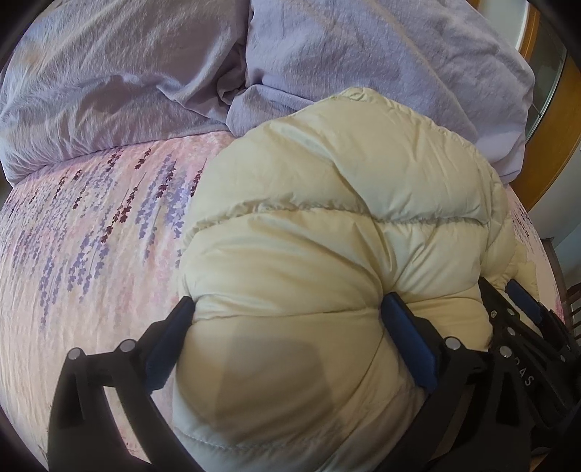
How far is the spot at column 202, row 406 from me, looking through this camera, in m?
0.061 m
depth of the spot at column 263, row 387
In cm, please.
6.6 cm
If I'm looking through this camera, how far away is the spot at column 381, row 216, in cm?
9.3 cm
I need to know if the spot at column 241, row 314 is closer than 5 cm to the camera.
no
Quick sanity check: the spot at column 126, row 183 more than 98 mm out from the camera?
yes
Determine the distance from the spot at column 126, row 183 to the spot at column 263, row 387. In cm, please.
23.7 cm
